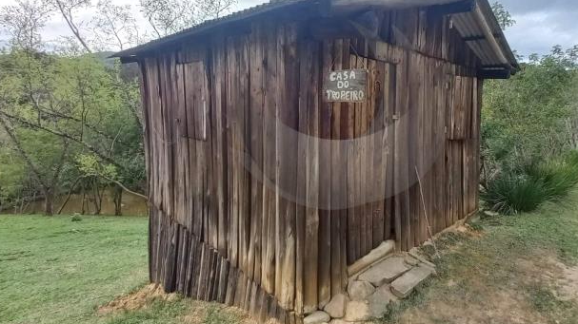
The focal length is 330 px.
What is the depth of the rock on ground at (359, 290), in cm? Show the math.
Edge pixels: (347, 289), (375, 289)
True span ~ 29.7 cm
Apparent span = 375 - 347 = 28 px
Distance = focal length * true span / apparent span = 330 * 29.7 / 28 = 350.0 cm
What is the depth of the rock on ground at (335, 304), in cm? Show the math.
Edge pixels: (337, 293), (337, 319)
True span ~ 26.1 cm
Apparent span = 319 - 293 = 26 px
Distance = focal length * true span / apparent span = 330 * 26.1 / 26 = 331.3 cm
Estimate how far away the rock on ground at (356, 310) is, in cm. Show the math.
Edge pixels: (344, 315), (369, 315)
True span ~ 26.1 cm
Apparent span = 369 - 344 = 25 px
Distance = focal length * true span / apparent span = 330 * 26.1 / 25 = 344.5 cm
